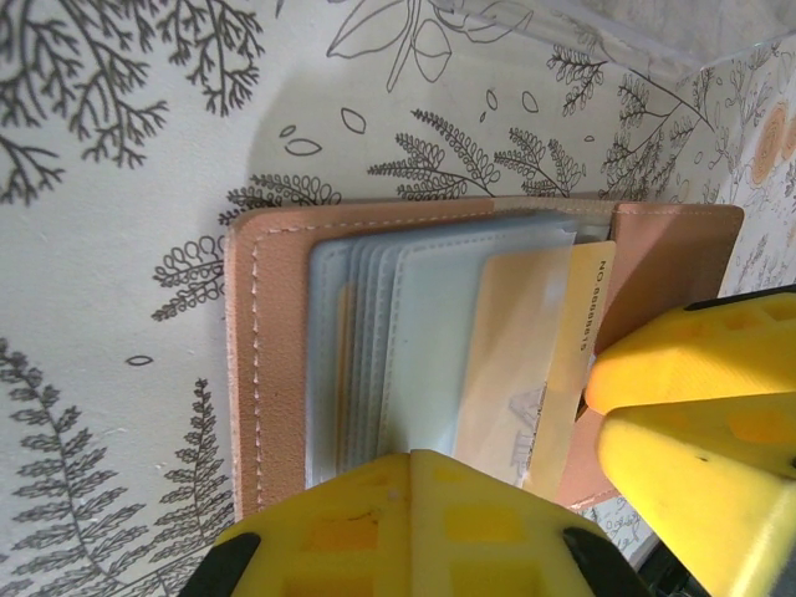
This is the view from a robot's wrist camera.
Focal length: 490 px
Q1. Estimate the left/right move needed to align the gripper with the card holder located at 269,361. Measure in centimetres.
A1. 2.3 to the left

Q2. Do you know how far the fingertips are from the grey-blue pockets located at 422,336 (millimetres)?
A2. 29

